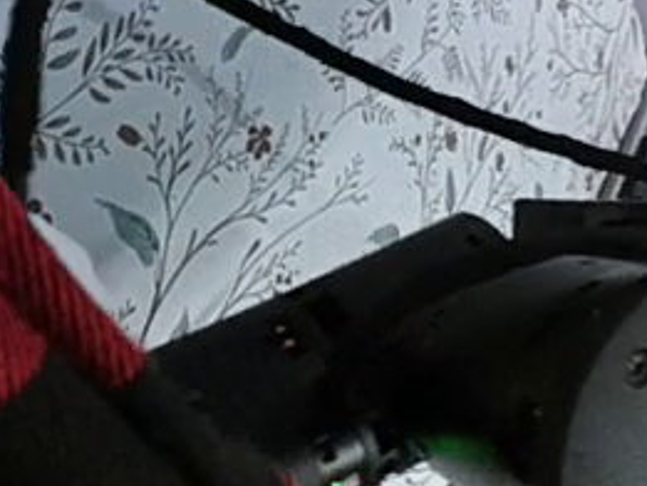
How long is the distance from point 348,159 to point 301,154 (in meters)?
0.03

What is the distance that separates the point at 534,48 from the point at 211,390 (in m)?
0.38

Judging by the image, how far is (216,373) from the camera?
190 mm

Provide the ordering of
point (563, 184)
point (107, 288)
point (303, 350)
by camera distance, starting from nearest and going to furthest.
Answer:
1. point (303, 350)
2. point (107, 288)
3. point (563, 184)

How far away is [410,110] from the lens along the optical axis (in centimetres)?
39.6

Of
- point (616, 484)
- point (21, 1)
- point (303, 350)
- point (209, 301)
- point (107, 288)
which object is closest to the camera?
point (616, 484)

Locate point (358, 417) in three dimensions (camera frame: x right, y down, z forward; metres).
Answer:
(0.008, 0.040, 0.191)

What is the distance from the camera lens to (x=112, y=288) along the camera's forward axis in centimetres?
27.2

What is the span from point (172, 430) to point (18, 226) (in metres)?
0.02

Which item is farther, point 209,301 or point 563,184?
point 563,184

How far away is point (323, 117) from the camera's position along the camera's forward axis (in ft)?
1.14

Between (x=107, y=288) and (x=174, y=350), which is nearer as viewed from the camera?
(x=174, y=350)

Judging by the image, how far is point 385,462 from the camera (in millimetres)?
197

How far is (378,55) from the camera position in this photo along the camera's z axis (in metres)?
0.38

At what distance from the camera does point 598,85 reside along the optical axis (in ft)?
1.94

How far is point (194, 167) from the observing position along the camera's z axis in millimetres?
294

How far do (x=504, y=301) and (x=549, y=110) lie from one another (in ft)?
1.28

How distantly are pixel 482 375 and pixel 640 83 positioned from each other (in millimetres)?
597

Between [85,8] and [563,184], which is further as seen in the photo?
[563,184]

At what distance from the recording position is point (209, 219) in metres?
0.30

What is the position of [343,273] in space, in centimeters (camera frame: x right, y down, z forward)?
(0.5, 0.8, 21.1)

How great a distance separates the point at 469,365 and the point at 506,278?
0.075 feet

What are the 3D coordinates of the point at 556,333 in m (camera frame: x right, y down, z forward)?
(0.039, 0.016, 0.140)
